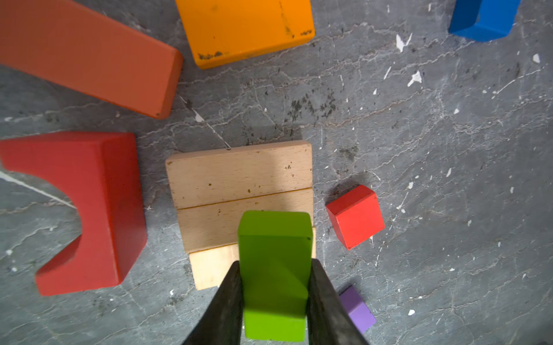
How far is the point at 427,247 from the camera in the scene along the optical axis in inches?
6.73

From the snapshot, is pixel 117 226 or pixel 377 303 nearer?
pixel 117 226

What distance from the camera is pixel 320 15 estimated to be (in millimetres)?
105

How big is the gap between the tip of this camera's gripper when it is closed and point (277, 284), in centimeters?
1.3

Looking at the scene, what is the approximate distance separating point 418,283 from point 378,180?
0.384 feet

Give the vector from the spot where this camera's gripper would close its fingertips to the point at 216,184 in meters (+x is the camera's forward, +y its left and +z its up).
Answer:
(0.006, 0.030, 0.041)

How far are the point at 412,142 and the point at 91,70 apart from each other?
18.4 centimetres

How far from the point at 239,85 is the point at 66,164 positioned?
7.7 centimetres

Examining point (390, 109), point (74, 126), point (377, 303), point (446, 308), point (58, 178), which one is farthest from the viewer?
point (446, 308)

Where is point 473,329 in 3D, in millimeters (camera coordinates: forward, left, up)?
(224, -229, -181)

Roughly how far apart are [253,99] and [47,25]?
0.081 m

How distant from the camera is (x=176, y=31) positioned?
3.62 inches

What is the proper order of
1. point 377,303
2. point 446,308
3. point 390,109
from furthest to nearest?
1. point 446,308
2. point 377,303
3. point 390,109

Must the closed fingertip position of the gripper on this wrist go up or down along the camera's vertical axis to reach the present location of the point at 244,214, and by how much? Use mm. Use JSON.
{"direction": "up", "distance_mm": 30}

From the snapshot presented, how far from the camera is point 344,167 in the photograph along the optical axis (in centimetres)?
13.2

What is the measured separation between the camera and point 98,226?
7.8 cm

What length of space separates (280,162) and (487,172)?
19.0cm

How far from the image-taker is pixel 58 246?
10.3cm

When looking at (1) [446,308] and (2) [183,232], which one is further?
(1) [446,308]

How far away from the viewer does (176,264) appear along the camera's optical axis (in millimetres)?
121

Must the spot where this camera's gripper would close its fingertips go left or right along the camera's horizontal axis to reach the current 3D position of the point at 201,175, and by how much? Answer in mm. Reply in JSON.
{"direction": "left", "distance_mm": 37}

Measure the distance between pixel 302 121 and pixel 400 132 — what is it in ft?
0.240

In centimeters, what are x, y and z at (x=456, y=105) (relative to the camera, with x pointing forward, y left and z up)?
(14.1, -13.2, 3.9)

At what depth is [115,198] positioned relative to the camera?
0.266 feet

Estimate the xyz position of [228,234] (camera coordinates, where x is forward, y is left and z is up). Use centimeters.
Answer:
(10.9, 2.7, -3.8)

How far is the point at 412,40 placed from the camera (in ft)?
0.396

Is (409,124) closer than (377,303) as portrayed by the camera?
Yes
